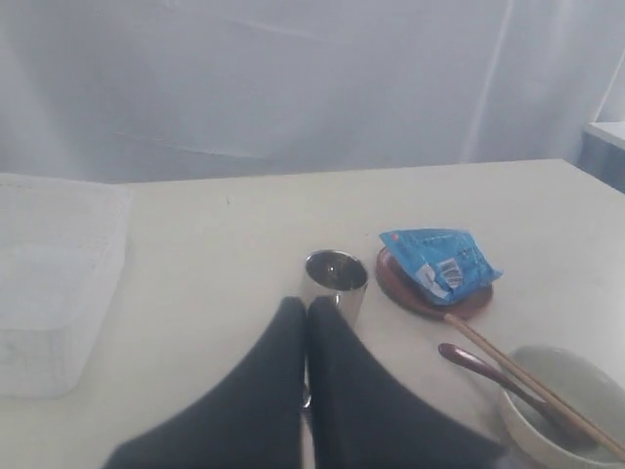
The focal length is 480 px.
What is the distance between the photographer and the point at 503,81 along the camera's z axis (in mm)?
1101

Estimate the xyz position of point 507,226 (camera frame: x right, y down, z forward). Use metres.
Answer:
(0.316, 0.021, 0.776)

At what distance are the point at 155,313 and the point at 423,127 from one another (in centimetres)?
76.2

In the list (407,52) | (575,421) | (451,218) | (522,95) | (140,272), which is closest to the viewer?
(575,421)

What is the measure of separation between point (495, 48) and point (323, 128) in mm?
421

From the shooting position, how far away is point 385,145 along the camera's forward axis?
3.461 feet

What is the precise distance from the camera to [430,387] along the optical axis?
1.538 feet

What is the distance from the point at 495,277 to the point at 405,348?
0.515 feet

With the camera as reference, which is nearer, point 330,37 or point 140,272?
point 140,272

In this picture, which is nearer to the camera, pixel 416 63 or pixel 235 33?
pixel 235 33

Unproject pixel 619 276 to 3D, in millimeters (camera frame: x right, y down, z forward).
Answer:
(443, 91, 697)

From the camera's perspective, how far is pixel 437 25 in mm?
949

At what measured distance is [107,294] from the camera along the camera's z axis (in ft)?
1.639

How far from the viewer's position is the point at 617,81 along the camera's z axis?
1280mm

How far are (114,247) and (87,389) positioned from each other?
0.149 m

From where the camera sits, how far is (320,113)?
94.7cm

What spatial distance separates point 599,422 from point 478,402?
103 millimetres

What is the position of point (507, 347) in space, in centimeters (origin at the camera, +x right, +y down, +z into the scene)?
(22.0, 15.0, 54.2)

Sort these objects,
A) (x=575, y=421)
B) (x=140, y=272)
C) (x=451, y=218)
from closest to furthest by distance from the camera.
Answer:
(x=575, y=421), (x=140, y=272), (x=451, y=218)

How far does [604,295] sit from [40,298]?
0.691 metres

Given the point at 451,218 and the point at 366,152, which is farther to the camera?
the point at 366,152

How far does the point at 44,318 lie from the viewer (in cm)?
48.3

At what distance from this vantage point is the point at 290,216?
707mm
